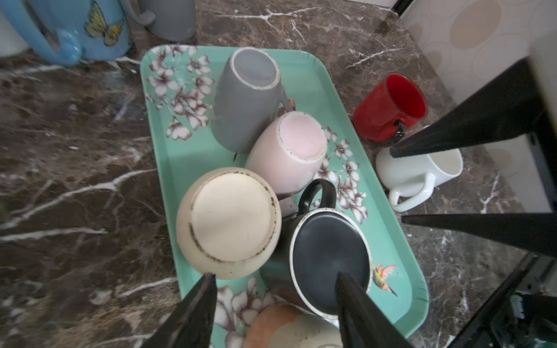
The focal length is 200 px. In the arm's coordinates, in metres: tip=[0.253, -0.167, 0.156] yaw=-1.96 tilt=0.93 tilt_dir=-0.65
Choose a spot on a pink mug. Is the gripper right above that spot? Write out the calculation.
Pink mug: pixel (287, 155)
Spot straight below the gripper: (252, 278)
Offset right in the picture ~ 0.025 m
Offset up in the picture ~ 0.092 m
Picture right, in the arm's axes = (cos(yaw), sin(yaw)) = (cos(-1.96), sin(-1.96)) = (-0.379, -0.925)
Picture up, in the arm's axes = (-sin(yaw), cos(yaw)) = (0.925, -0.379)
Move = offset right * picture right + offset up * picture up = 0.025 * (-0.379, -0.925) + 0.092 * (0.925, -0.379) = (0.076, -0.058) m
Goal = tip + move = (0.253, -0.167) + (0.076, -0.058) = (0.329, -0.225) m
Distance to move = sqrt(0.076**2 + (-0.058)**2) = 0.096 m
Lined up (within 0.02 m)? 0.096 >= 0.02, so no
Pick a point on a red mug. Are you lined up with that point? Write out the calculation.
Red mug: pixel (393, 108)
Spot straight below the gripper: (252, 278)
Offset right in the picture ~ 0.209 m
Offset up in the picture ~ 0.213 m
Picture right, in the arm's axes = (cos(yaw), sin(yaw)) = (cos(-1.96), sin(-1.96)) = (-0.379, -0.925)
Picture up, in the arm's axes = (-sin(yaw), cos(yaw)) = (0.925, -0.379)
Move = offset right * picture right + offset up * picture up = 0.209 * (-0.379, -0.925) + 0.213 * (0.925, -0.379) = (0.118, -0.274) m
Goal = tip + move = (0.253, -0.167) + (0.118, -0.274) = (0.371, -0.441) m
Distance to move = sqrt(0.118**2 + (-0.274)**2) = 0.298 m
Lined up (within 0.02 m)? 0.298 >= 0.02, so no
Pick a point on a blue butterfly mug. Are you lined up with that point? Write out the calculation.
Blue butterfly mug: pixel (88, 24)
Spot straight below the gripper: (252, 278)
Offset right in the picture ~ -0.187 m
Offset up in the picture ~ 0.235 m
Picture right, in the arm's axes = (cos(yaw), sin(yaw)) = (cos(-1.96), sin(-1.96)) = (-0.379, -0.925)
Picture up, in the arm's axes = (-sin(yaw), cos(yaw)) = (0.925, -0.379)
Move = offset right * picture right + offset up * picture up = -0.187 * (-0.379, -0.925) + 0.235 * (0.925, -0.379) = (0.288, 0.084) m
Goal = tip + move = (0.253, -0.167) + (0.288, 0.084) = (0.541, -0.083) m
Distance to move = sqrt(0.288**2 + 0.084**2) = 0.300 m
Lined up (within 0.02 m)? 0.300 >= 0.02, so no
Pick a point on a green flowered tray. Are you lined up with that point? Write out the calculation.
Green flowered tray: pixel (180, 70)
Spot straight below the gripper: (252, 278)
Offset right in the picture ~ -0.101 m
Offset up in the picture ~ 0.255 m
Picture right, in the arm's axes = (cos(yaw), sin(yaw)) = (cos(-1.96), sin(-1.96)) = (-0.379, -0.925)
Picture up, in the arm's axes = (-sin(yaw), cos(yaw)) = (0.925, -0.379)
Move = offset right * picture right + offset up * picture up = -0.101 * (-0.379, -0.925) + 0.255 * (0.925, -0.379) = (0.274, -0.003) m
Goal = tip + move = (0.253, -0.167) + (0.274, -0.003) = (0.527, -0.170) m
Distance to move = sqrt(0.274**2 + (-0.003)**2) = 0.274 m
Lined up (within 0.02 m)? 0.274 >= 0.02, so no
